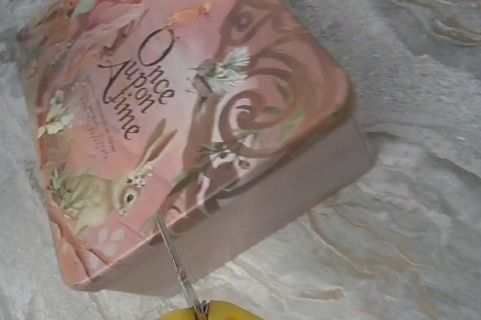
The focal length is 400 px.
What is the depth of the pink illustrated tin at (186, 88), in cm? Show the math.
True size: about 17.7 cm
Opposite edges: (42, 182), (295, 19)
Size in pixels = sqrt((295 - 42)^2 + (182 - 19)^2) = 301 px
Depth = focal length * true size / size in pixels = 400 * 17.7 / 301 = 23.5 cm
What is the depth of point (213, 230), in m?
0.212
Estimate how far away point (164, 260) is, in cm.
21.8
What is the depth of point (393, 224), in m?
0.219
